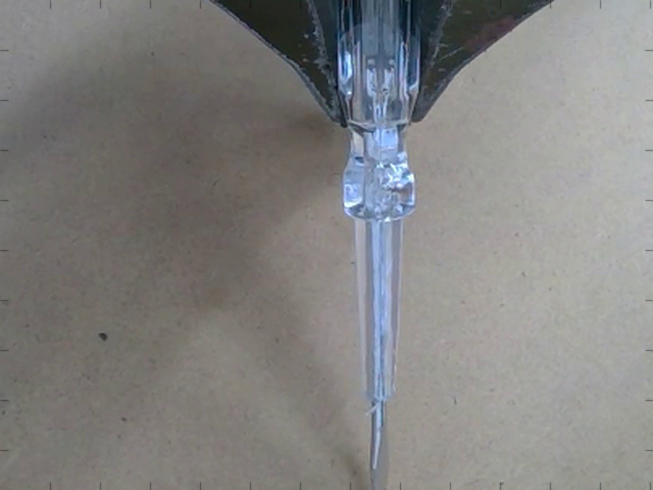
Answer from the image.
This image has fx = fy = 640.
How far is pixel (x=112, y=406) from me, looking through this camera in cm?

approximately 12.9 cm

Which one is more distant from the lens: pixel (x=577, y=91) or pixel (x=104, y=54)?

pixel (x=577, y=91)

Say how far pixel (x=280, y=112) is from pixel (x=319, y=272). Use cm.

approximately 4.1 cm

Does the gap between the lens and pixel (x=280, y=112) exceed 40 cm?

no

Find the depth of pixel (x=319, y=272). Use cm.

approximately 14.7 cm

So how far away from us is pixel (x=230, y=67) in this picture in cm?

approximately 15.6 cm

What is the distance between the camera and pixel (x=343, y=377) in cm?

approximately 14.2 cm

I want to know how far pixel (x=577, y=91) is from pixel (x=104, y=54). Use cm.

approximately 13.1 cm

